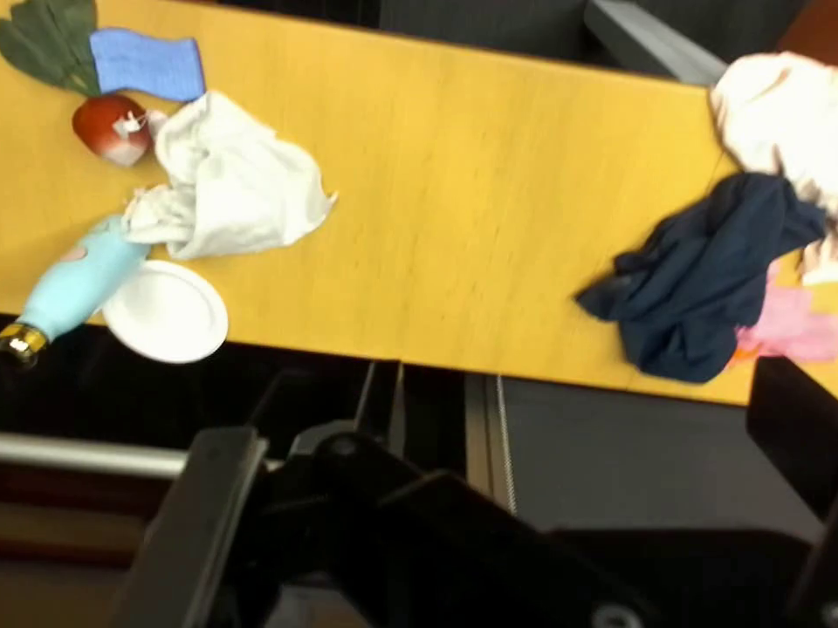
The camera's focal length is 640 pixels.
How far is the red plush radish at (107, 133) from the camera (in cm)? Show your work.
True span ≈ 7.1 cm
Edges: (91, 150), (137, 104)
Span in the image = √((137 − 91)² + (150 − 104)²) = 65 px
Depth = focal length × true span ÷ span in the image = 640 × 7.1 ÷ 65 = 69.9 cm
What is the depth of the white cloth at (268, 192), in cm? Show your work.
True span ≈ 19.5 cm
Edges: (163, 166), (330, 208)
Span in the image = √((330 − 163)² + (208 − 166)²) = 172 px
Depth = focal length × true span ÷ span in the image = 640 × 19.5 ÷ 172 = 72.6 cm
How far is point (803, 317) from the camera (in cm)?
88.5
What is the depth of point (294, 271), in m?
0.86
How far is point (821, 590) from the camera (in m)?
0.07
